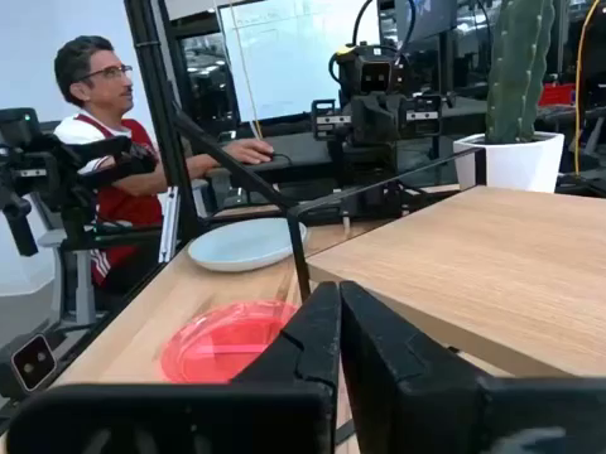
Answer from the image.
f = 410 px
- what is distance of the spot at pixel (479, 199) to the camera
(in mm)
- 337 mm.
- Estimate, in the real 3D scene, the distance from the spot at pixel (6, 259) to the spot at pixel (519, 299). (in mm)
- 2952 mm.
- Tell me the distance from the viewpoint to the spot at pixel (100, 257). (in mm)
- 863 mm.
- Where along the depth axis is the spot at pixel (6, 259), counting from the camera in mm?
- 2454 mm.
- How far from the camera would you say the spot at pixel (136, 285) is in mm?
- 646 mm.
- How far is the spot at pixel (297, 43) beyond the spot at pixel (519, 299) as seen from the camera in mm?
- 3271 mm.
- I'd like the distance from the camera to the spot at pixel (297, 192). (in mm)
- 1132 mm.
